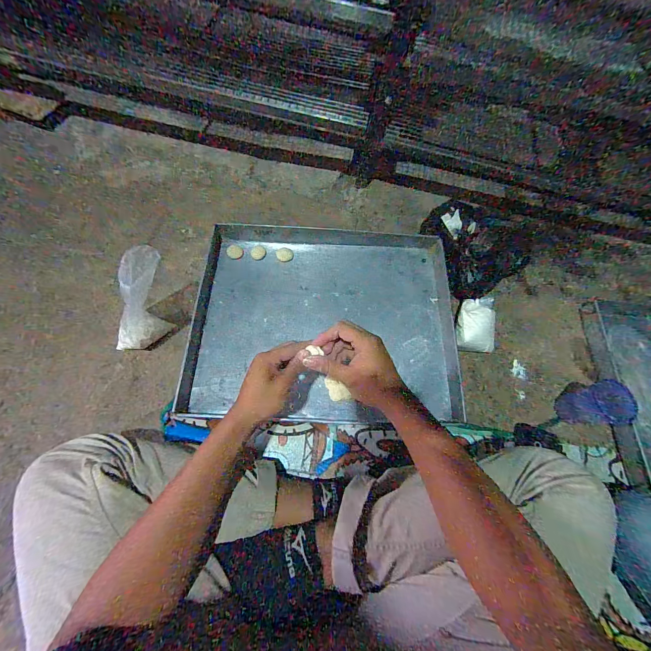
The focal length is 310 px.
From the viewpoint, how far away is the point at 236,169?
840 mm

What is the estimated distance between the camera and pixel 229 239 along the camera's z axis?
71.0 cm

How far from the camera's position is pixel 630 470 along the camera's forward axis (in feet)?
1.90

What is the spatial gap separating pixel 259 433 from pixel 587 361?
2.407 ft

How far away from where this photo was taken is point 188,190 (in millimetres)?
803

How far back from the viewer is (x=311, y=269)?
2.321ft

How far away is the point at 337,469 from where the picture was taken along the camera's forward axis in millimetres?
553

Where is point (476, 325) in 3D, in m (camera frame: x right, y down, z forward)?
(0.304, 0.000, 0.625)

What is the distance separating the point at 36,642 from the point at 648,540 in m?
0.91

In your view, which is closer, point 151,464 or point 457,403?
point 151,464

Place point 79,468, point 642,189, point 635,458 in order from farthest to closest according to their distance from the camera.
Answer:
point 635,458 > point 642,189 > point 79,468

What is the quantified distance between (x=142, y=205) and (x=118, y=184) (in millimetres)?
86

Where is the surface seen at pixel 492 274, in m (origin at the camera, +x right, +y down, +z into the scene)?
(0.368, -0.112, 0.687)

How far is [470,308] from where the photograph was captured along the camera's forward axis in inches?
25.17

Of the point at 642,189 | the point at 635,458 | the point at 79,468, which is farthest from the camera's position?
the point at 635,458

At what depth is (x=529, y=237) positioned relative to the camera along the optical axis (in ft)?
2.19

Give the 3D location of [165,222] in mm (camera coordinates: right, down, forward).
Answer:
(-388, -250, 753)

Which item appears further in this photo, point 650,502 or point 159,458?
point 650,502

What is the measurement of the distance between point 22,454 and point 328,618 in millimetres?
567

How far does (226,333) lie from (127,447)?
0.27m

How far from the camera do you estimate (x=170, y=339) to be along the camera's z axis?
621mm

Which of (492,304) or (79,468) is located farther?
(492,304)

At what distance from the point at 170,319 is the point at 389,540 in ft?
1.81
